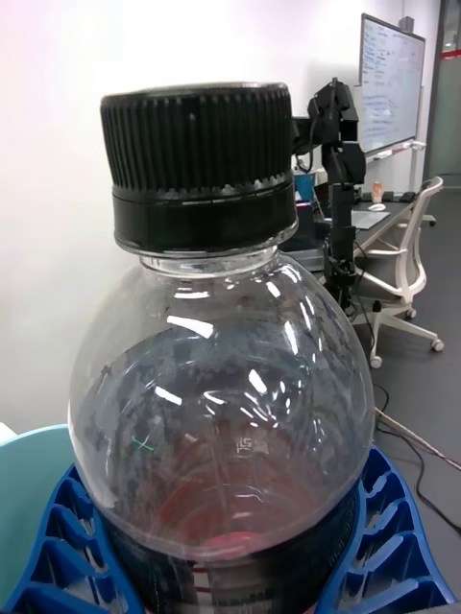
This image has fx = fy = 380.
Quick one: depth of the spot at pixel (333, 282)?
Around 64.6 cm.
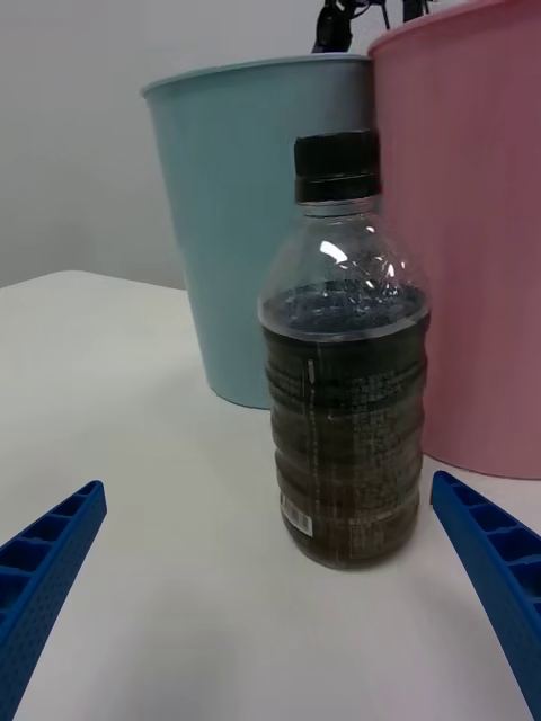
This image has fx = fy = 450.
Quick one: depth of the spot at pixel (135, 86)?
Around 138.1 cm.
